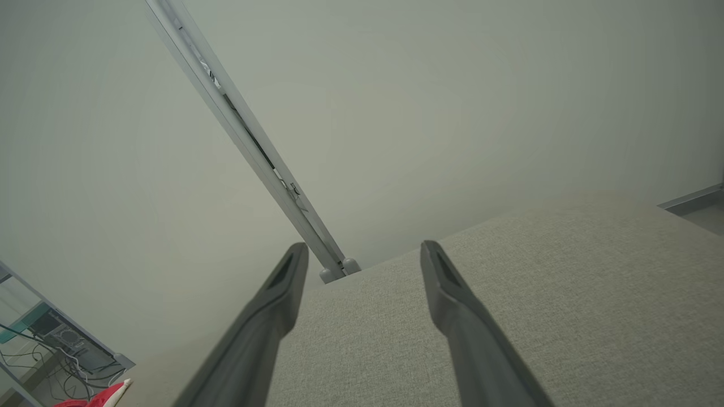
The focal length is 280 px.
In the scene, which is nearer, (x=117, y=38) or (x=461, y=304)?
(x=461, y=304)

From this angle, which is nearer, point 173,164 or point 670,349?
point 670,349

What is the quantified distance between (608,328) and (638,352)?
0.088 ft

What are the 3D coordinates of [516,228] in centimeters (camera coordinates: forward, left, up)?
(39.8, -22.2, -0.2)

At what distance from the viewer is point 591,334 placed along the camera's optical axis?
0.232 m

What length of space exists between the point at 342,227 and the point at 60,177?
0.748 m

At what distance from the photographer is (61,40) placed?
542 mm

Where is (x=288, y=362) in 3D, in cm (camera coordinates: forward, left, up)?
(36.4, 9.6, -17.7)

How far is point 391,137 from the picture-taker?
0.622 metres

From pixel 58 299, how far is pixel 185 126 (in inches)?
33.75

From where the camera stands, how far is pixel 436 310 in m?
0.087

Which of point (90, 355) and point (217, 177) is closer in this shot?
point (217, 177)

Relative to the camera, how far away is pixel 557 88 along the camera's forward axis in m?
0.549

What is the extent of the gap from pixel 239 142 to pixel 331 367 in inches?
21.28

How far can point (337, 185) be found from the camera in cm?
68.8

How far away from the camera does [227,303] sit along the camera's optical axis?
88.8 cm

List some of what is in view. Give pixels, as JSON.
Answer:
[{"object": "garment", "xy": [97, 398]}]

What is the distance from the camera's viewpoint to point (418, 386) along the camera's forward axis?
260 mm
